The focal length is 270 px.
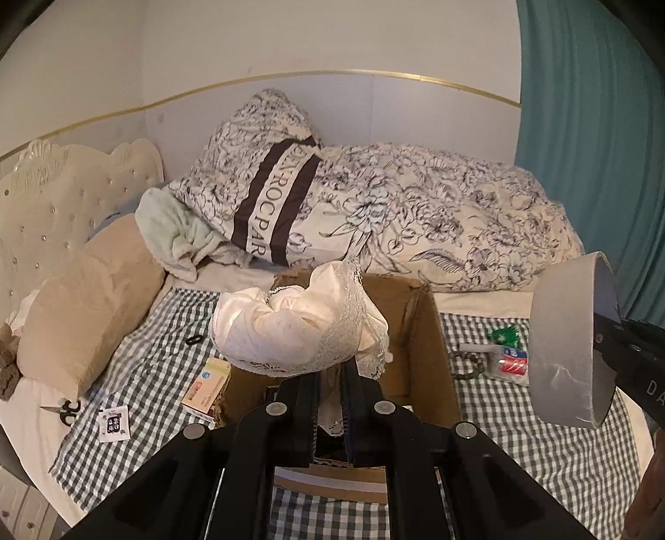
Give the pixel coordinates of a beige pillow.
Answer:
[83,313]

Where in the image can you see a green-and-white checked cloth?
[545, 461]

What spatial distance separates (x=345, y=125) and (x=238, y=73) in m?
0.63

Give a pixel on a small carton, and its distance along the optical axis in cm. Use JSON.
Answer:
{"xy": [207, 385], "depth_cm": 35.6}

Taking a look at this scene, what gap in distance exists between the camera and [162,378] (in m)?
0.37

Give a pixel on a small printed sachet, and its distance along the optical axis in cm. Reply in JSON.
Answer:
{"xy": [114, 424], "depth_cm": 26.3}

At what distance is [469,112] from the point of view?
3.149ft

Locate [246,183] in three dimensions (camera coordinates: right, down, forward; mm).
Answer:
(-195, -201, 570)

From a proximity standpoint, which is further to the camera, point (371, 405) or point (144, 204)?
point (144, 204)

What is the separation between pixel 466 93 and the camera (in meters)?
0.91

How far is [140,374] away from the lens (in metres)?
0.36

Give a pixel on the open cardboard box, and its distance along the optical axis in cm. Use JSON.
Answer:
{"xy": [420, 335], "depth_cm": 37.4}

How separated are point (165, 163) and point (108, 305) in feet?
4.28

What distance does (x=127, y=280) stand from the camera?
18.95 inches

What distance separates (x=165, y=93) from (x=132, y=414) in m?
1.64

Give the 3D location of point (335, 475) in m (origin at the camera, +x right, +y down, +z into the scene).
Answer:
(0.004, 0.167, 0.172)

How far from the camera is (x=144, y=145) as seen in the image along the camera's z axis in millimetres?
1160

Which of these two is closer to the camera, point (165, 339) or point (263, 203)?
point (165, 339)

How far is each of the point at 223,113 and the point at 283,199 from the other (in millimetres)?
1009

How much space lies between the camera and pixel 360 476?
167 mm

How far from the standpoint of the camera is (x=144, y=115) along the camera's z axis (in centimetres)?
114.5

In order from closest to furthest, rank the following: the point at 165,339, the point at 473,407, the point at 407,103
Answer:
the point at 473,407
the point at 165,339
the point at 407,103

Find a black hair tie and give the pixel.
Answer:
(194, 339)
